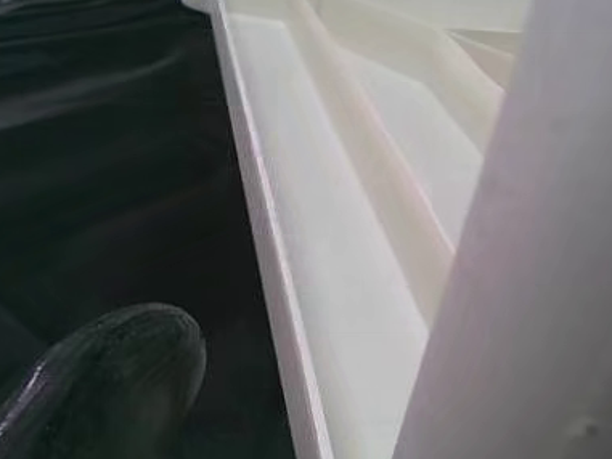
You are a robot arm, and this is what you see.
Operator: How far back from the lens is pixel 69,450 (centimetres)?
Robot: About 6 centimeters
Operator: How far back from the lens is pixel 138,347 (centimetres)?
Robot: About 8 centimeters
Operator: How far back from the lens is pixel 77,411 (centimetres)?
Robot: About 7 centimeters
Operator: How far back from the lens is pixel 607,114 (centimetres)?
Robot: About 4 centimeters
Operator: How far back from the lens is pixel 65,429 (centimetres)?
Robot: About 7 centimeters
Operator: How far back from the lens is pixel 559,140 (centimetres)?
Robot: About 4 centimeters
